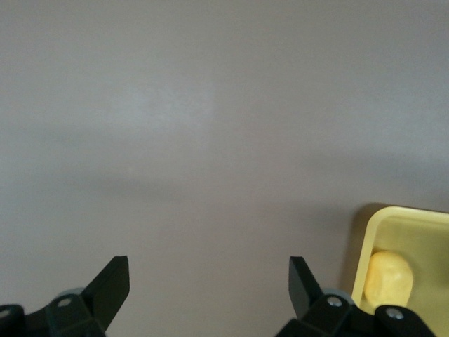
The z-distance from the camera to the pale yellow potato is 398mm.
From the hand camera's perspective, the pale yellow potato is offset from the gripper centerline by 122mm down.
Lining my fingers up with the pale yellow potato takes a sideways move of 250mm to the right.
